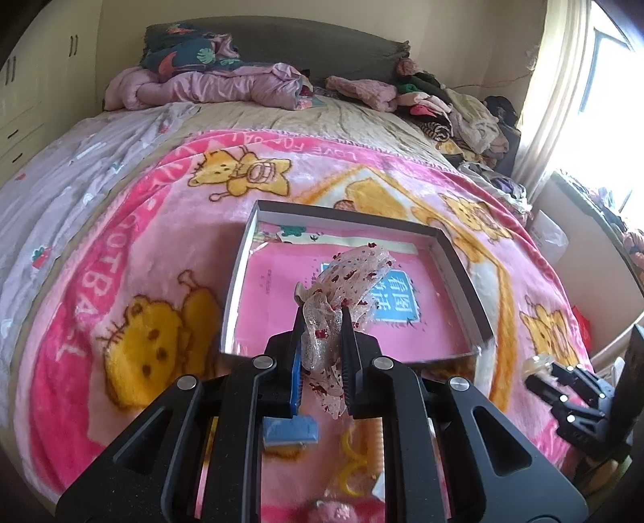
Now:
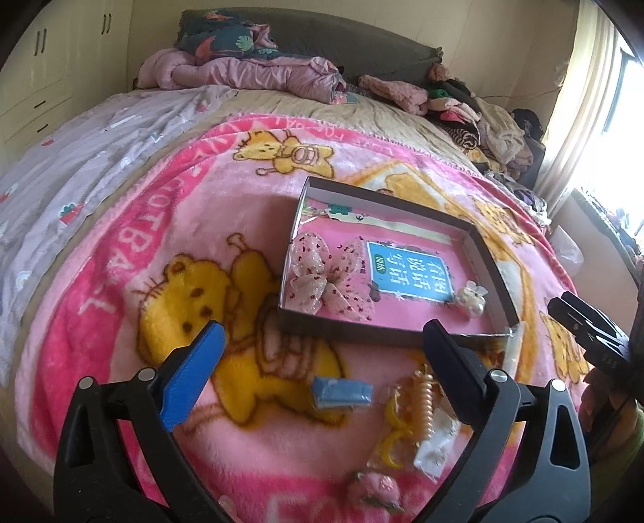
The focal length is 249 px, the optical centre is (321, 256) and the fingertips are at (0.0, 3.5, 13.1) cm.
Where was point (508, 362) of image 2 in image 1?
[479, 379]
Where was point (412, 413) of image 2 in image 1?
[367, 445]
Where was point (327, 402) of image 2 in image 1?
[272, 441]
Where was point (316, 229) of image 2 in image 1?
[266, 256]
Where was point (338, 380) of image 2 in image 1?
[282, 421]
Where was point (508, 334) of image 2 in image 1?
[477, 352]
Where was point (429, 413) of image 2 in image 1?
[382, 446]
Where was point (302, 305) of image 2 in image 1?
[246, 344]
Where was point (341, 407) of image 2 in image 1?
[290, 445]
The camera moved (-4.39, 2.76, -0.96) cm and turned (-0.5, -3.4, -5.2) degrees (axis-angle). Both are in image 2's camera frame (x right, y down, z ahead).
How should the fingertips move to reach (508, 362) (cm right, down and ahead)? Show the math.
Match in image 1: (479, 379)
Lens distortion: too large to triangulate
Estimated depth ≈ 20.9 cm
Right of the camera ≈ 21.8 cm
Down from the camera ≈ 12.3 cm
From the fingertips = (right, down, depth) - fingertips = (21.8, 12.3, 20.9) - (0.0, 3.5, 13.1) = (21.8, 8.8, 7.8) cm
Between the fingers? no
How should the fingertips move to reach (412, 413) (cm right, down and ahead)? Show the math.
Match in image 1: (367, 445)
Lens distortion: too large to triangulate
Estimated depth ≈ 17.2 cm
Right of the camera ≈ 7.8 cm
Down from the camera ≈ 13.5 cm
From the fingertips = (right, down, depth) - fingertips = (7.8, 13.5, 17.2) - (0.0, 3.5, 13.1) = (7.8, 10.0, 4.1) cm
Between the fingers? no
